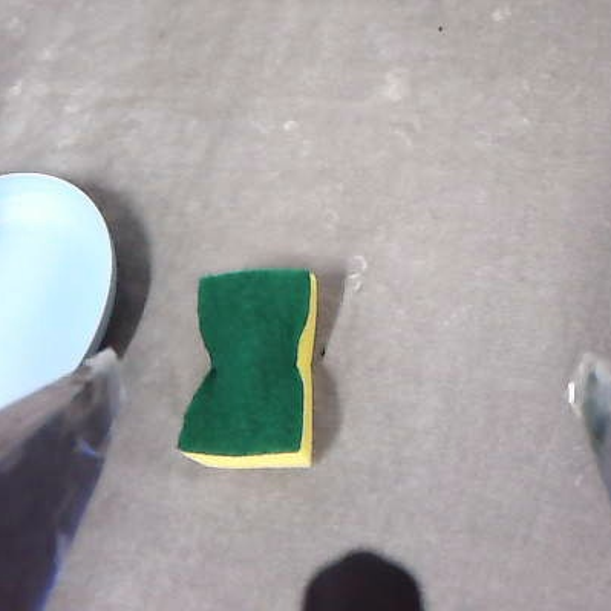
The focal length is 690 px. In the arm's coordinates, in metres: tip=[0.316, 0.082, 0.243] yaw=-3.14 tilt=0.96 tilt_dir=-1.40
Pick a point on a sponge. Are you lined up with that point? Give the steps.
Sponge: at (250, 412)
Spot straight below the gripper: (460, 557)
Error right in the picture ≈ -0.098 m
Error up in the picture ≈ 0.063 m
Picture right, in the arm's axes = (cos(yaw), sin(yaw)) = (cos(-3.14), sin(-3.14)) = (-1.000, -0.002)
Picture up, in the arm's axes = (-sin(yaw), cos(yaw)) = (0.002, -1.000)
Move = error right × picture right + error up × picture up = -0.098 × (-1.000, -0.002) + 0.063 × (0.002, -1.000) = (0.098, -0.063) m
Goal = tip + move = (0.316, 0.082) + (0.098, -0.063) = (0.414, 0.019) m
Distance to move = √(0.098² + (-0.063)²) = 0.117 m
Lined up (within 0.02 m)? 0.117 ≥ 0.02, so no
